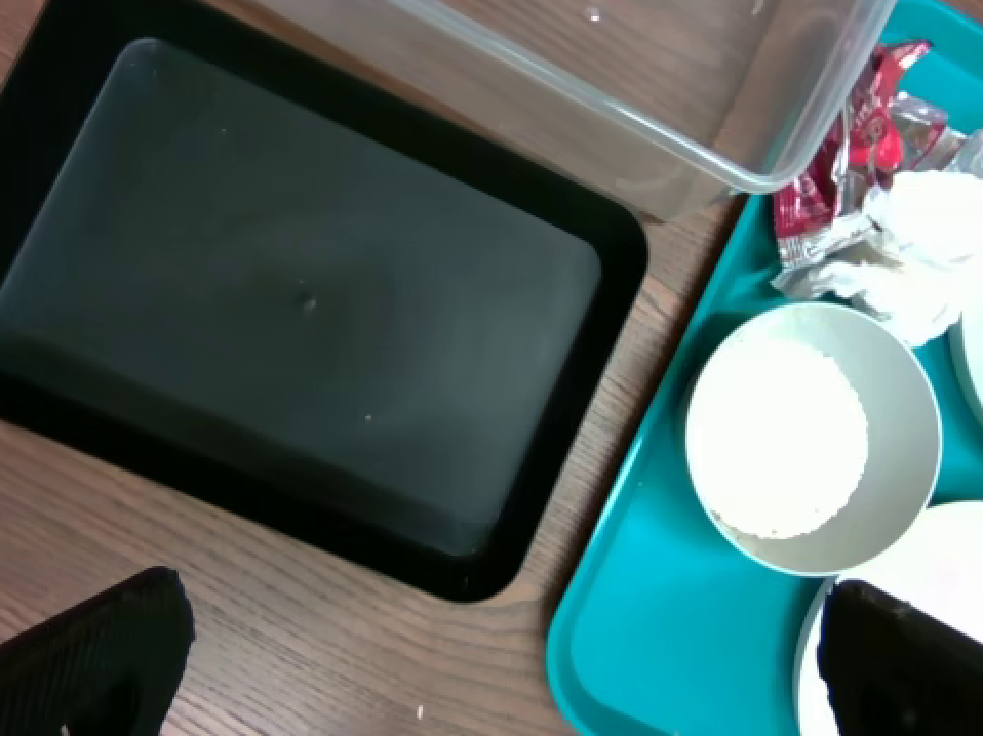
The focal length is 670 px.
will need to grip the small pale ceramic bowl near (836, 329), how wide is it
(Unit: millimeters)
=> 116 mm or so.
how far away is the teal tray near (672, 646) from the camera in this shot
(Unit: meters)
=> I'd say 0.328 m.
